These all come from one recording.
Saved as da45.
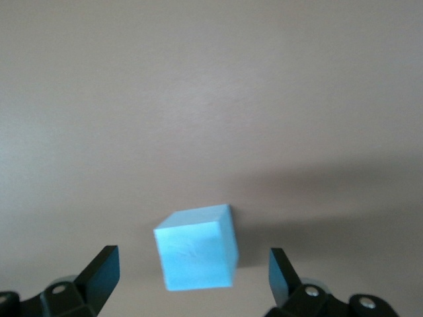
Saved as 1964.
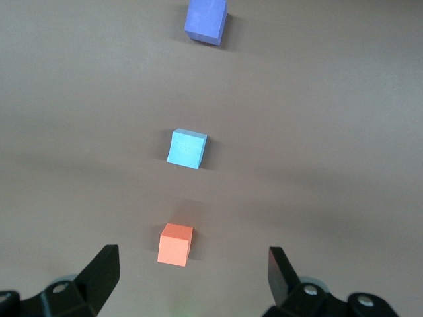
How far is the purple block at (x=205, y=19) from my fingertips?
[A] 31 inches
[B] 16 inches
[B] 16 inches
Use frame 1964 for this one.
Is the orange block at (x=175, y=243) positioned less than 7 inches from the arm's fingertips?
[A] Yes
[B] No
[B] No
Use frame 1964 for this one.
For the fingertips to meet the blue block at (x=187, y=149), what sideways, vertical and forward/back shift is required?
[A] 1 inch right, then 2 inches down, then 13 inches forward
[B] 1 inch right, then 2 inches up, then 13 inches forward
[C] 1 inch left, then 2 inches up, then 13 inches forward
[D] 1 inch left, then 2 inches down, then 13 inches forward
[C] 1 inch left, then 2 inches up, then 13 inches forward
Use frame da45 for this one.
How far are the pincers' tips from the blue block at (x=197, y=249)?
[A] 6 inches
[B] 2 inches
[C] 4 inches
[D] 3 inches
[D] 3 inches
